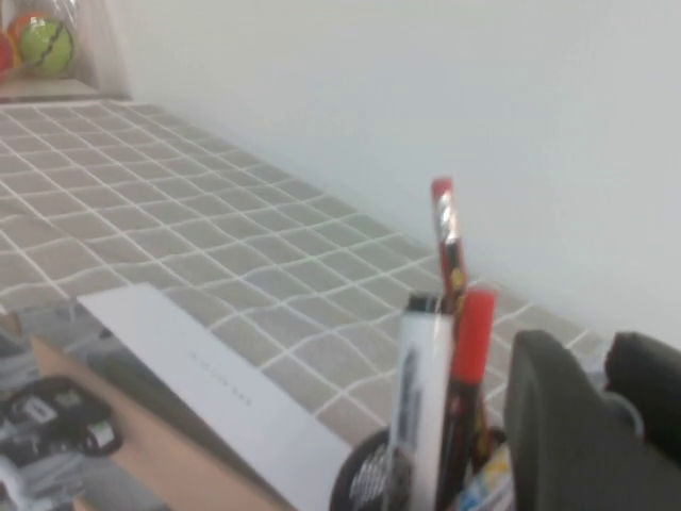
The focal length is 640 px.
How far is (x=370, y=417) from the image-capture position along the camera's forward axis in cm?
35.1

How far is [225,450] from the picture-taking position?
11.42 inches

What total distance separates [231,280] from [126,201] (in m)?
0.159

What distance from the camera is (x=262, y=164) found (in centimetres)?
72.5

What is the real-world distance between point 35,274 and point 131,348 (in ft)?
0.414

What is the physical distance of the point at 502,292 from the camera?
1.776ft

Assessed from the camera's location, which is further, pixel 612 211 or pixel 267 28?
pixel 267 28

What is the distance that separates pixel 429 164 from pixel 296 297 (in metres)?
0.202

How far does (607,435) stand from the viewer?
0.252 ft

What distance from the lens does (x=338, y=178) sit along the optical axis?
0.667 metres

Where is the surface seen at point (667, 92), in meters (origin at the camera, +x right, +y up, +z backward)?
(0.224, 0.114, -0.433)

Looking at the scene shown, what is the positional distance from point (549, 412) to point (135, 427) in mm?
247

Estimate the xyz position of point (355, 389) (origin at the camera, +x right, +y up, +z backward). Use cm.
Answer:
(1.4, -7.3, -37.3)

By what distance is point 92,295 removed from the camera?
385 millimetres

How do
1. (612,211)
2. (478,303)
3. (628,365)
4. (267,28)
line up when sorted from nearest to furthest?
(628,365), (478,303), (612,211), (267,28)

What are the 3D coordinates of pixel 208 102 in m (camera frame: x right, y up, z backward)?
(-0.153, 0.198, -0.797)

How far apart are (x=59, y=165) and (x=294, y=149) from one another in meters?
0.237

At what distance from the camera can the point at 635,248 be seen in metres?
0.472

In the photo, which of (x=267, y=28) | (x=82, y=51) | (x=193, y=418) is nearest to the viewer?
(x=193, y=418)

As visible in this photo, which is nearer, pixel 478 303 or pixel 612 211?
pixel 478 303

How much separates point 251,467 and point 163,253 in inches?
9.73

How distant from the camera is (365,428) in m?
0.342

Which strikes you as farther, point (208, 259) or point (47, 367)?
point (208, 259)
